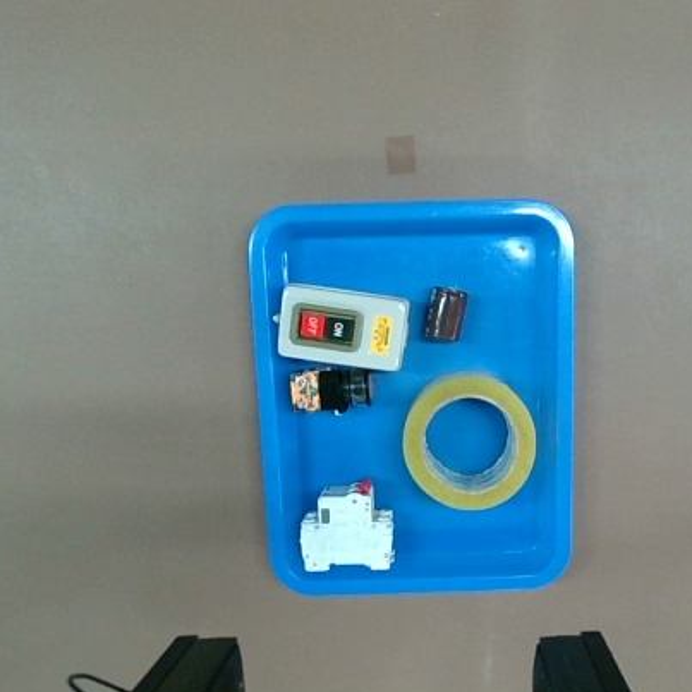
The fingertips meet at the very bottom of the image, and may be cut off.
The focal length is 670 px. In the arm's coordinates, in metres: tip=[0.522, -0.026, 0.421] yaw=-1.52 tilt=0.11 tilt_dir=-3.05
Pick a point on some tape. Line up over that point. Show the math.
Tape: pixel (481, 490)
Where the gripper would land: (416, 403)
Offset right in the image ≈ 0.052 m
Offset up in the image ≈ -0.074 m
Image right, in the arm's axes = (cos(yaw), sin(yaw)) = (cos(-1.52), sin(-1.52)) = (0.051, -0.999)
Image up, in the arm's axes = (-sin(yaw), cos(yaw)) = (0.999, 0.051)
Move = offset right × image right + offset up × image up = 0.052 × (0.051, -0.999) + (-0.074) × (0.999, 0.051) = (-0.071, -0.056) m
Target = tip + move = (0.522, -0.026) + (-0.071, -0.056) = (0.451, -0.082) m
Length of the move = √((-0.071)² + (-0.056)²) = 0.090 m
Lined up already (within 0.02 m)? 0.090 ≥ 0.02, so no
